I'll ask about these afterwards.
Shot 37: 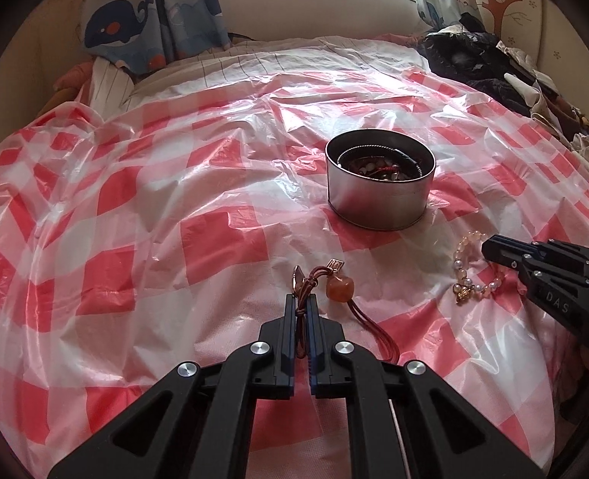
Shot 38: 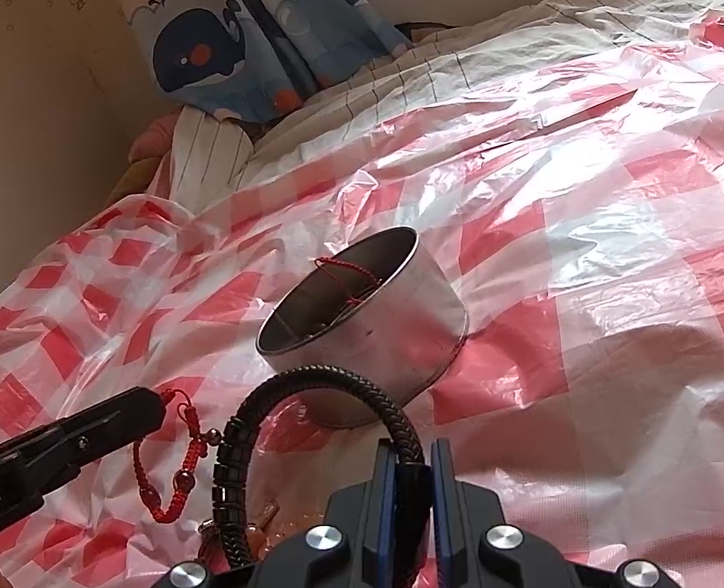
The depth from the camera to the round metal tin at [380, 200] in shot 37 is 16.7 cm.
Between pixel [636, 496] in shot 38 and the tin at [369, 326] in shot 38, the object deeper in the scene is the tin at [369, 326] in shot 38.
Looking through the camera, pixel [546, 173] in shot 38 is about 26.4 cm away.
